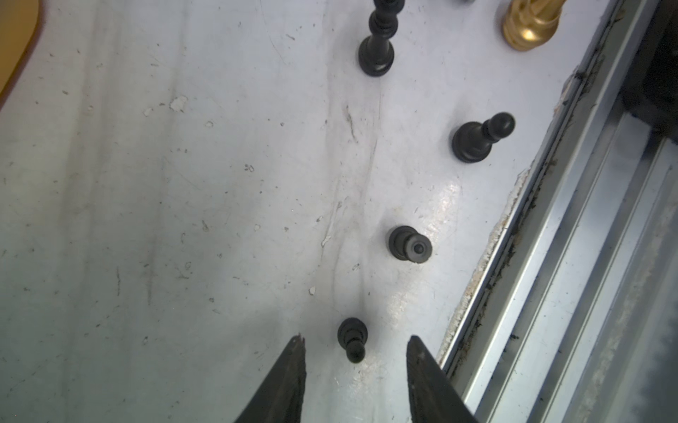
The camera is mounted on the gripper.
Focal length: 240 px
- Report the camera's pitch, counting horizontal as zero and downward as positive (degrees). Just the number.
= 87
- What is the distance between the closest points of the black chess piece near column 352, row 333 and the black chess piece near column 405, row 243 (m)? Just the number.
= 0.04
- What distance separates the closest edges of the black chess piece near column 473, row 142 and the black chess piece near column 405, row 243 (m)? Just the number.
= 0.04
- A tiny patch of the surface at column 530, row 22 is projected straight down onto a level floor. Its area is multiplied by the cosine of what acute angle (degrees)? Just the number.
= 46
